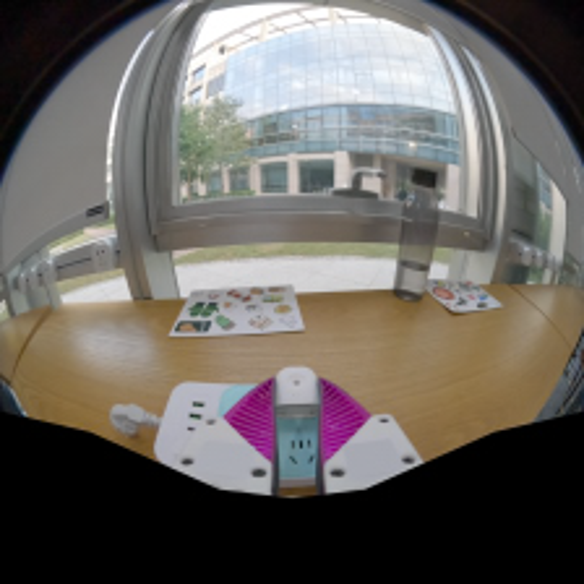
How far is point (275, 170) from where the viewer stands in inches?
17.42

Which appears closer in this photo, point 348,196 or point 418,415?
point 418,415

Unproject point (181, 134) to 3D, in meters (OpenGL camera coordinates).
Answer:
(-0.255, 0.359, -0.379)

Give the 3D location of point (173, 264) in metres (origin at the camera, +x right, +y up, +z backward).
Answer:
(-0.305, 0.068, -0.526)

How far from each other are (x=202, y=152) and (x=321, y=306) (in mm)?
419

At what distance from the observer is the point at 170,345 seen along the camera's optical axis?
0.963 feet

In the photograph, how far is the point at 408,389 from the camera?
22.0 cm

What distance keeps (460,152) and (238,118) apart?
23.61 inches

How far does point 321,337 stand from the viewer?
31.5 centimetres

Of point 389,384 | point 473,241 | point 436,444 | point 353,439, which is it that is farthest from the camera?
point 473,241

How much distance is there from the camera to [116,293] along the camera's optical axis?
529 mm

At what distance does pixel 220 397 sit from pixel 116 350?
22.6 cm

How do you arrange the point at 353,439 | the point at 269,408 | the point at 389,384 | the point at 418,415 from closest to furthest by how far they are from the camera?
the point at 353,439, the point at 269,408, the point at 418,415, the point at 389,384

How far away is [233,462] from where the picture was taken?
0.064 meters

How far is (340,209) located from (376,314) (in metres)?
0.229

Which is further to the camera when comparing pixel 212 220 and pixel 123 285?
pixel 123 285

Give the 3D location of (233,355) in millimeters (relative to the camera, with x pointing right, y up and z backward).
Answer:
(-77, -84, -283)

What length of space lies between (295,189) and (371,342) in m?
0.349

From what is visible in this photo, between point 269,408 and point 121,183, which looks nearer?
point 269,408

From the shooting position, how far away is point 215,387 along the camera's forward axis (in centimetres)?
19.9

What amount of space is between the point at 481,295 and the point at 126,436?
698 millimetres

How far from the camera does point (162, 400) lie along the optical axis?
0.206m

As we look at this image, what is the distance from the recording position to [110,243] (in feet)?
1.234
